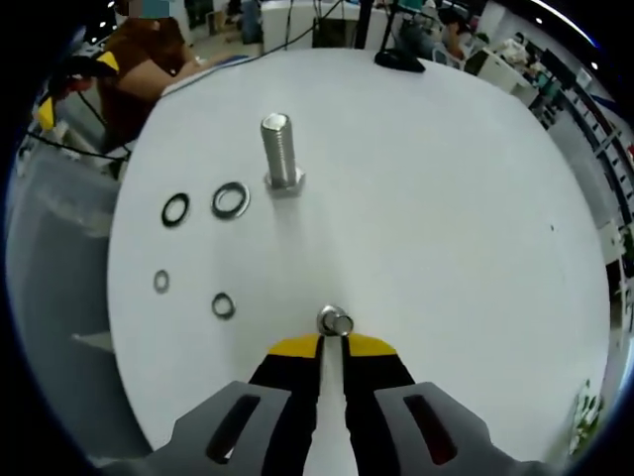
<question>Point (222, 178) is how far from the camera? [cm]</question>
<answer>17.0 cm.</answer>
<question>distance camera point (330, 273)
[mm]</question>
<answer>146 mm.</answer>
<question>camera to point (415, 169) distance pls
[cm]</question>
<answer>18.5 cm.</answer>
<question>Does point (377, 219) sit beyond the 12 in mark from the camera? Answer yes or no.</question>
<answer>No.</answer>
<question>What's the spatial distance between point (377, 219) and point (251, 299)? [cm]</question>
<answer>11.3 cm.</answer>
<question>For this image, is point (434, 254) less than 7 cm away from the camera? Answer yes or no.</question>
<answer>No.</answer>
